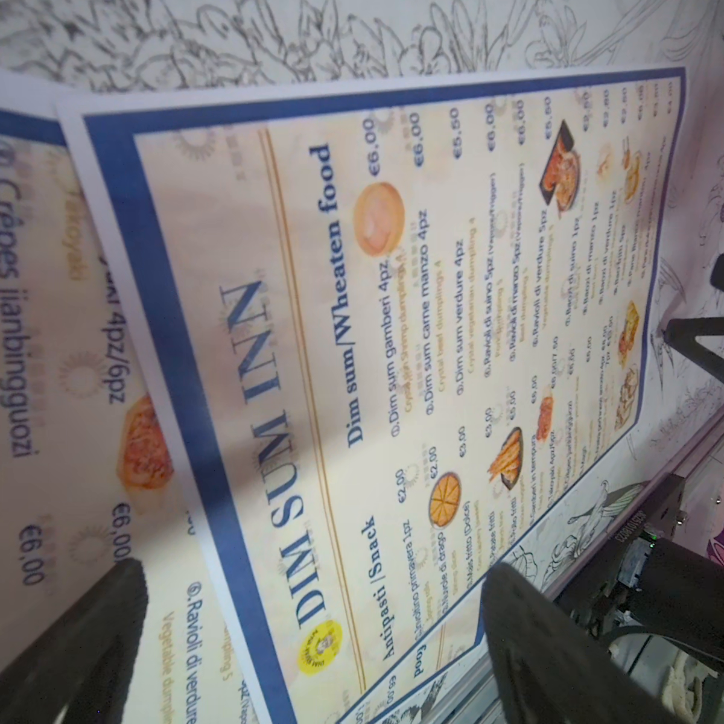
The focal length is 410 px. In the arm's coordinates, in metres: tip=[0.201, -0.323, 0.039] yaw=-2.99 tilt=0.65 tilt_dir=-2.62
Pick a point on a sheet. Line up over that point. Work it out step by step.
Sheet: at (383, 257)
Going straight down, the gripper lands at: (260, 518)
Gap right in the image ≈ 0.044 m
Gap up in the image ≈ 0.068 m
Image right, in the arm's axes = (cos(yaw), sin(yaw)) = (cos(-2.99), sin(-2.99)) = (-0.989, -0.151)
Image up, in the arm's axes = (-sin(yaw), cos(yaw)) = (0.151, -0.989)
Move = gap right × image right + gap up × image up = 0.044 × (-0.989, -0.151) + 0.068 × (0.151, -0.989) = (-0.033, -0.074) m
Goal = tip + move = (0.201, -0.323) + (-0.033, -0.074) = (0.168, -0.397) m
Length of the move = √((-0.033)² + (-0.074)²) = 0.081 m
Lined up already (within 0.02 m)? 0.081 ≥ 0.02, so no
